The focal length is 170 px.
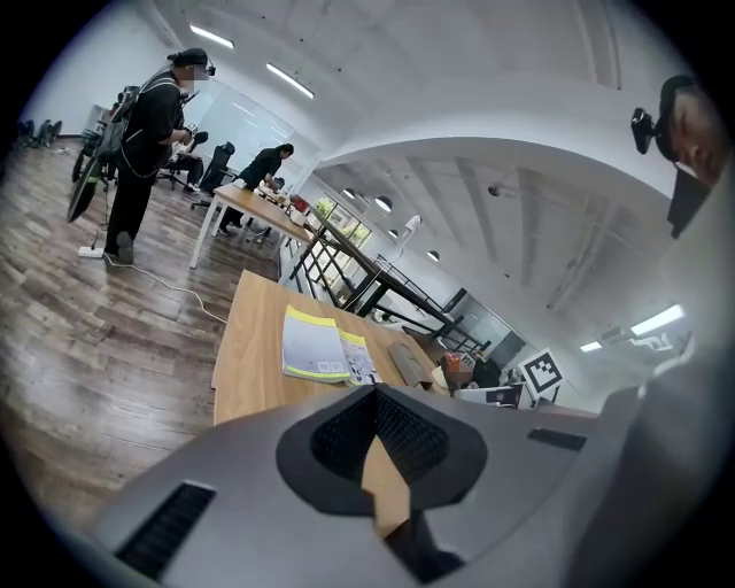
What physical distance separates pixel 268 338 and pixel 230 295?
4.562ft

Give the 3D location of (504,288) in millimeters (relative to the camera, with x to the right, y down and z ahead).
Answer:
(4330, -283, 4800)

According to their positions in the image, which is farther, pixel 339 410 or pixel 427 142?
pixel 427 142

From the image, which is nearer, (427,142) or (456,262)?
(427,142)

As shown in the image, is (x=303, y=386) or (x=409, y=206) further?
(x=409, y=206)

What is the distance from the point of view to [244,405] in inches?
9.47

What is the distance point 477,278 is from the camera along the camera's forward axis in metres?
5.381

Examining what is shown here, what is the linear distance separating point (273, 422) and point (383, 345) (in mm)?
834

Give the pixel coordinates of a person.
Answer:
[142,149]

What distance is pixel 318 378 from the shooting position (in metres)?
0.409

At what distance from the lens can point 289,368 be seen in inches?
14.53

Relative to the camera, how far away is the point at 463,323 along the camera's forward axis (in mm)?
5770

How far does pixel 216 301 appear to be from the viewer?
119.0 cm

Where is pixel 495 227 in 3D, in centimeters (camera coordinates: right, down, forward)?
(296.9, -165.9, 345.0)

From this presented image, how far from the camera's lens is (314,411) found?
0.240 feet

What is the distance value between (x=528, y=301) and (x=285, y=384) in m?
6.441

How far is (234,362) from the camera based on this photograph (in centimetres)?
29.3

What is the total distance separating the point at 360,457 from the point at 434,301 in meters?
6.767
